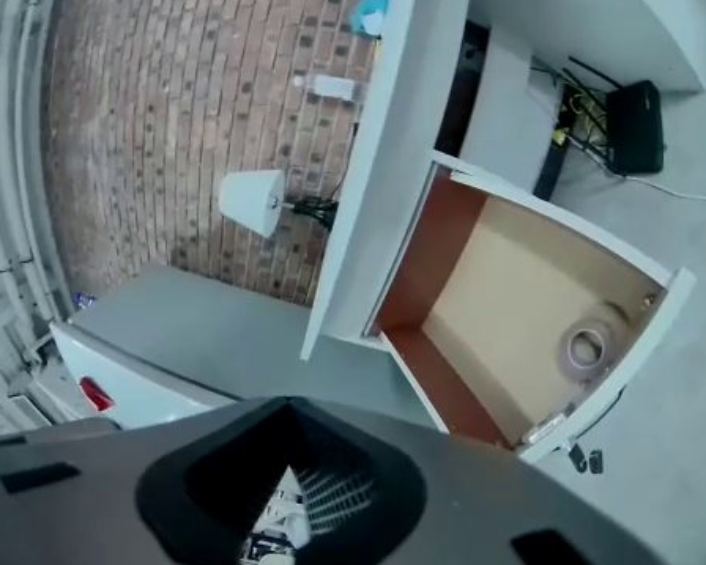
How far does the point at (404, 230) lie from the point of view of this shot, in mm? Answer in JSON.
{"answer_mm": 331}

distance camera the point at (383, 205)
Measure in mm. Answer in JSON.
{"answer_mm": 311}

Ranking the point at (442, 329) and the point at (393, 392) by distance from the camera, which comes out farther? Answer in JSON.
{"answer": "point at (393, 392)"}

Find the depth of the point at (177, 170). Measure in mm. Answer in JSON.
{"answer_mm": 711}

